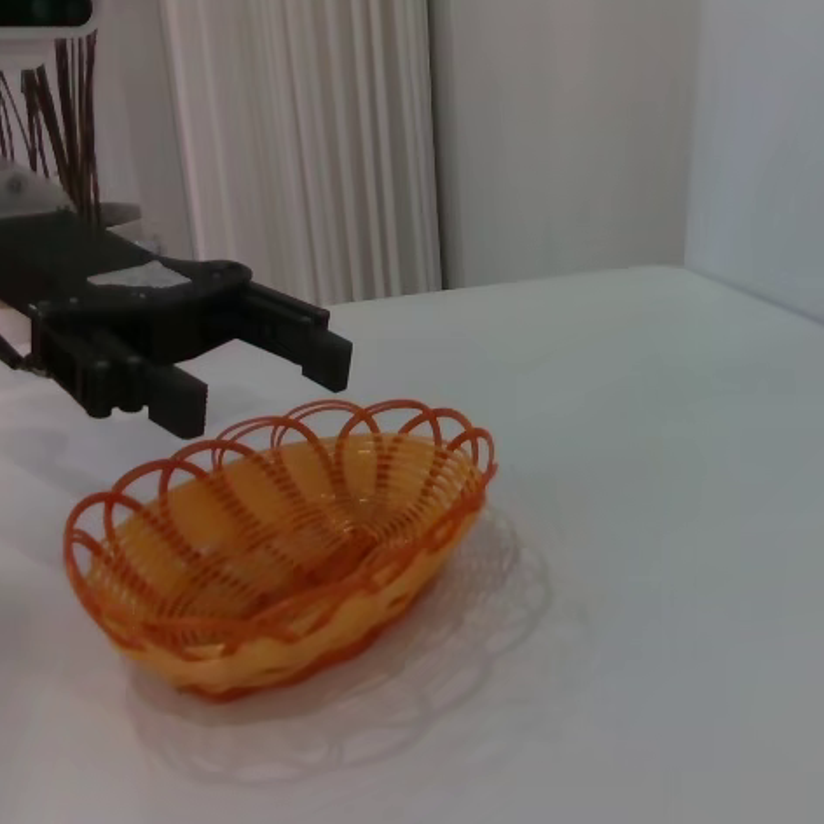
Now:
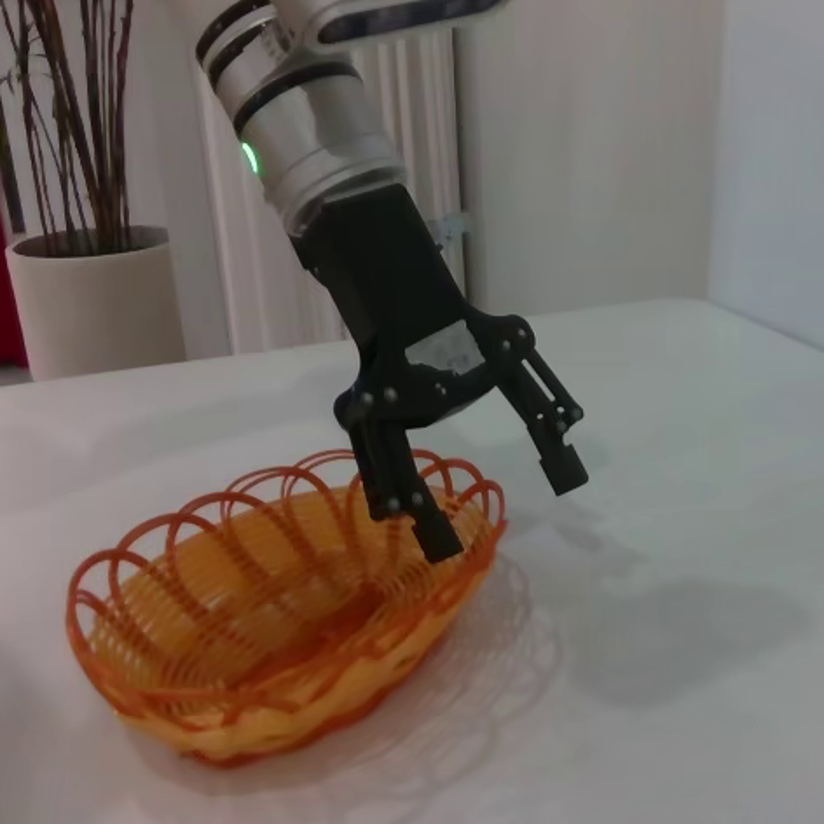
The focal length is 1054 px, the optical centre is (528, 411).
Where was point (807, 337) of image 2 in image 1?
[784, 299]
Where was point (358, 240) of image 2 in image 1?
moved
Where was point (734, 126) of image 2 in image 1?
[711, 91]
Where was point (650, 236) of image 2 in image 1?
[626, 207]
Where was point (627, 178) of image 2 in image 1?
[603, 150]
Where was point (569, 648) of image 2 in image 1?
[558, 588]
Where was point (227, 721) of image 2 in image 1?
[227, 652]
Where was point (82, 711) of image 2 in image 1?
[79, 652]
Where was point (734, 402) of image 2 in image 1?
[713, 360]
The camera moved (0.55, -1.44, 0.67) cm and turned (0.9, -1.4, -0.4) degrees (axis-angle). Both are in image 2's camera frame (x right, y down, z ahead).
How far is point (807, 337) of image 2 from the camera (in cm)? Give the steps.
In image 1: (784, 299)
Lens distortion: small
Without the rotation = (784, 299) rotated by (-0.9, 1.4, 0.4) degrees = (812, 317)
Shift in y = 317 - 337 = -20 px
Pixels from centre = 317 - 411 = -94 px
Depth = (focal length * move down - pixels from centre * move ahead) / shift = (1054 * (-1.44) - (-94) * 0.67) / (-20) = (-1517.76 - (-62.98)) / (-20) = -1454.78 / (-20) = 72.7 cm
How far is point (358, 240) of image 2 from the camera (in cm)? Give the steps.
In image 1: it moved, so can't triangulate
Depth by eye ≈ 35.7 cm
